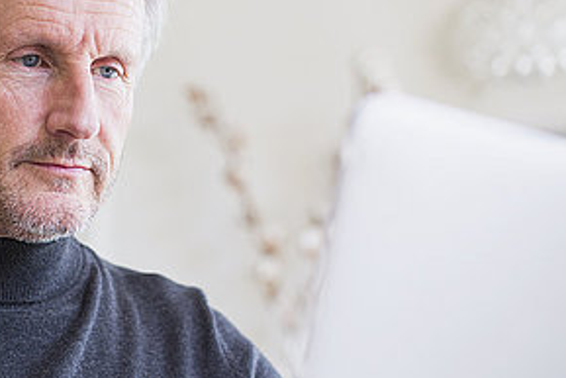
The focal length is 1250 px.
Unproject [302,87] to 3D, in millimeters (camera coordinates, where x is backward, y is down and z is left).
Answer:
(-2771, -223, -42)

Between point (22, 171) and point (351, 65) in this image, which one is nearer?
point (22, 171)

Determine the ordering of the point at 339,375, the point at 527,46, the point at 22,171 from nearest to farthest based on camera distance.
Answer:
the point at 339,375
the point at 22,171
the point at 527,46

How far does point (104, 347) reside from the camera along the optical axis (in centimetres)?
143

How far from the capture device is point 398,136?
56 cm

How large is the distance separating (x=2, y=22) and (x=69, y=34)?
79 mm

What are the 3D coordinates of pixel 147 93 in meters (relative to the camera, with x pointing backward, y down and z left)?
(-2.85, -0.22, 0.31)

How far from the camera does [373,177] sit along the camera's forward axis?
56 centimetres

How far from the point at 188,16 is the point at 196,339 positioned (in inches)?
58.7

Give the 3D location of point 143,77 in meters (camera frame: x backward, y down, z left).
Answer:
(-2.88, -0.26, 0.32)

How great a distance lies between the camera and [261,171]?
2.77m

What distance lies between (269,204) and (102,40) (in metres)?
1.36

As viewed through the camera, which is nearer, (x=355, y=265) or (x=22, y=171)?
(x=355, y=265)

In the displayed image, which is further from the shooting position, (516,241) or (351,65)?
(351,65)

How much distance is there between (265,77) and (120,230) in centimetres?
48

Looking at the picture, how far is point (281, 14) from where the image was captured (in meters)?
2.81

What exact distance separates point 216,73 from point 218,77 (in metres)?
0.01

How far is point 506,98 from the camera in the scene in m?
2.65

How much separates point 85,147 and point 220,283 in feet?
4.45

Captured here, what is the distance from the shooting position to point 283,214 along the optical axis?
108 inches

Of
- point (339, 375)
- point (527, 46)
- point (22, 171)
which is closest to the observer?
point (339, 375)

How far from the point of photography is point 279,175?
276 cm

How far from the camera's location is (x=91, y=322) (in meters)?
1.42
